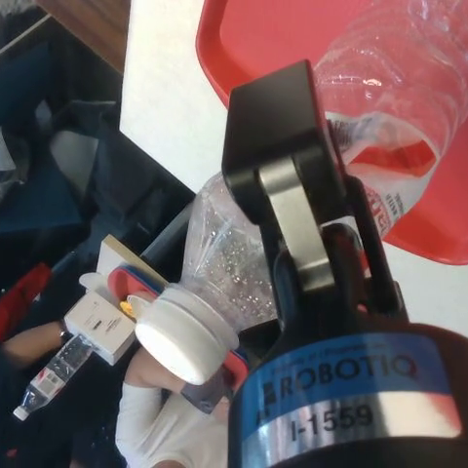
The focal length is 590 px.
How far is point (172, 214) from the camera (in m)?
1.628
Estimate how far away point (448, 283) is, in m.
0.490
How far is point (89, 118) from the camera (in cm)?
233.1
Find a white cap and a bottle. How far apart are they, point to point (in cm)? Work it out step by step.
White cap: at (184, 333), depth ~ 20.2 cm
Bottle: at (50, 380), depth ~ 130.8 cm
Gap in the image plane ~ 49.5 cm
Depth gap = 130.8 - 20.2 = 110.6 cm
Straight-line distance = sqrt(gap in the image plane**2 + depth gap**2) = sqrt(49.5**2 + 110.6**2) = 121.2 cm
